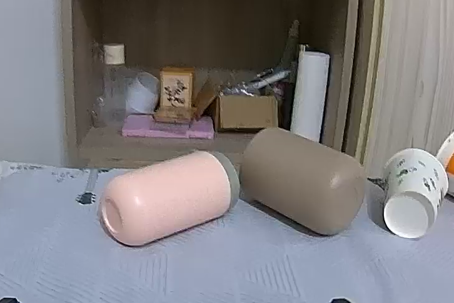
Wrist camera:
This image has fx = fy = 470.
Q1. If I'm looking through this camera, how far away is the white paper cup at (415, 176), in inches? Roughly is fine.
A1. Estimated at 16 inches.

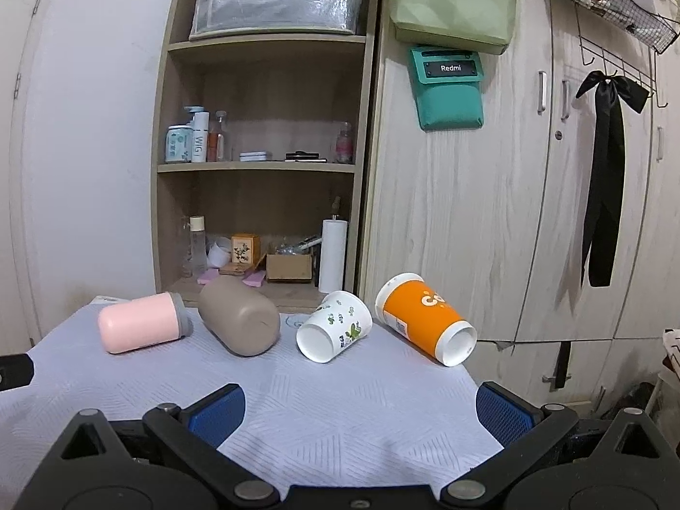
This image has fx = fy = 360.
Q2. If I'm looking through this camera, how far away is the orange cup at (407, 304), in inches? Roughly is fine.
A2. Estimated at 19 inches.

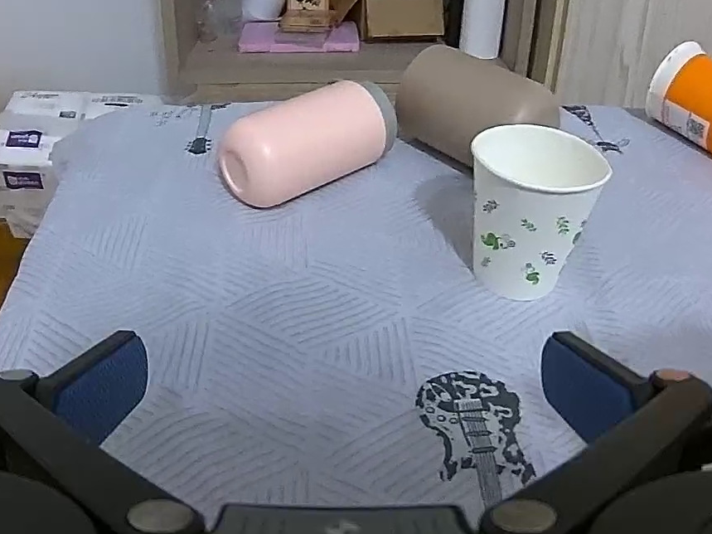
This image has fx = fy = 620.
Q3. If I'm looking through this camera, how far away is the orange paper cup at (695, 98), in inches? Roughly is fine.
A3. Estimated at 19 inches.

